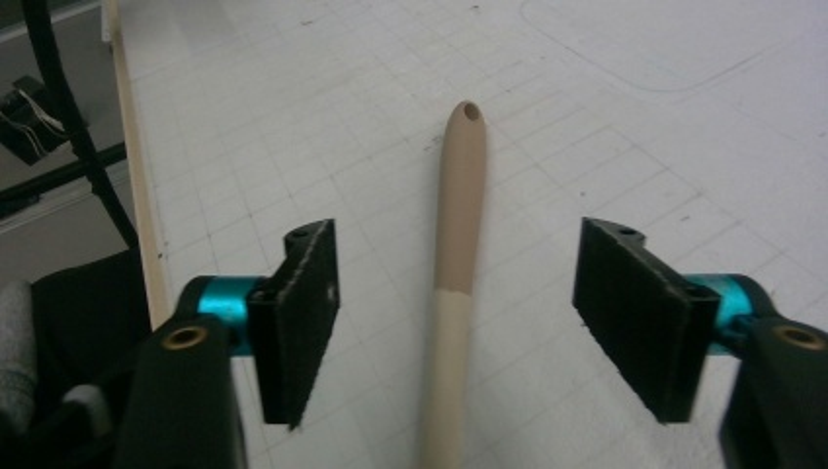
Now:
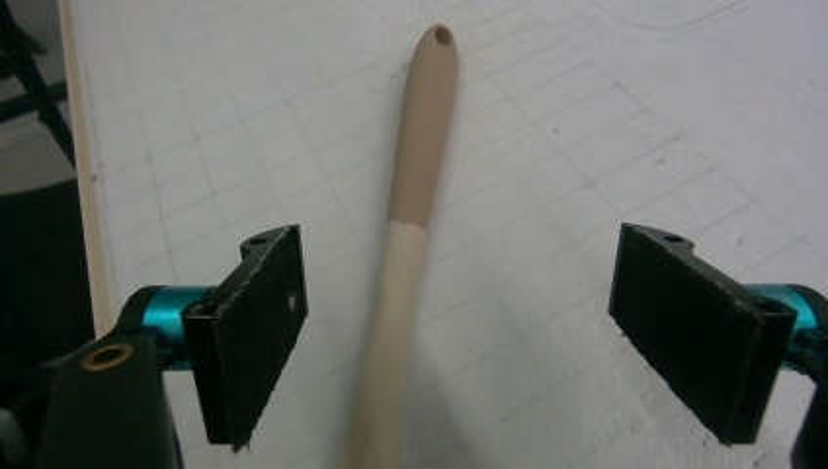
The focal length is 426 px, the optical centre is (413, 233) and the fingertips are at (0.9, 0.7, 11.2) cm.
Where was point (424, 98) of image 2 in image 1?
[459, 170]
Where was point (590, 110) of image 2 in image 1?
[614, 172]
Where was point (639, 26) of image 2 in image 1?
[651, 90]
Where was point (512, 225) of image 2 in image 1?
[551, 286]
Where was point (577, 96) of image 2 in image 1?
[599, 159]
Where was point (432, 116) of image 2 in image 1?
[467, 186]
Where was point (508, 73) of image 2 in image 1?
[533, 140]
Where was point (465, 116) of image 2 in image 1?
[497, 183]
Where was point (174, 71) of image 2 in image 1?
[227, 152]
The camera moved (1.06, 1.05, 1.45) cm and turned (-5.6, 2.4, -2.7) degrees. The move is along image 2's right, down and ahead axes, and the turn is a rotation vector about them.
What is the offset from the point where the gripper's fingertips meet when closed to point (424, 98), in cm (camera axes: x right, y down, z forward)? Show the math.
In image 1: (459, 170)
Lens distortion: small
Without the rotation = (459, 170) rotated by (5.6, -2.4, 2.7) degrees = (446, 129)
Disparity in y = 129 - 98 = 31 px
Pixels from centre = 129 - 233 = -104 px
Depth = (focal length * move down - pixels from centre * move ahead) / disparity = (426 * 1.05 - (-104) * 1.45) / 31 = (447.3 - (-150.8)) / 31 = 598.1 / 31 = 19.3 cm
Right of the camera = (x - centre x) * depth / focal length = (424 - 413) * 19.3 / 426 = 0.5 cm
Down from the camera = (y - centre y) * depth / focal length = (98 - 233) * 19.3 / 426 = -6.1 cm
Offset = (right, down, depth) - fingertips = (0.5, -6.1, 19.3) - (0.9, 0.7, 11.2) = (-0.4, -6.8, 8.1) cm
Would the fingertips close on that exact spot? no
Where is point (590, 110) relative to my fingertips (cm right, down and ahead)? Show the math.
In image 1: (614, 172)
Lens distortion: small
Without the rotation = (614, 172) rotated by (5.6, -2.4, 2.7) degrees = (600, 140)
Disparity in y = 140 - 110 = 30 px
Pixels from centre = 140 - 233 = -93 px
Depth = (focal length * move down - pixels from centre * move ahead) / disparity = (426 * 1.05 - (-93) * 1.45) / 30 = (447.3 - (-134.85)) / 30 = 582.15 / 30 = 19.4 cm
Right of the camera = (x - centre x) * depth / focal length = (590 - 413) * 19.4 / 426 = 8.1 cm
Down from the camera = (y - centre y) * depth / focal length = (110 - 233) * 19.4 / 426 = -5.6 cm
Offset = (right, down, depth) - fingertips = (8.1, -5.6, 19.4) - (0.9, 0.7, 11.2) = (7.2, -6.3, 8.2) cm
Would the fingertips close on that exact spot? no
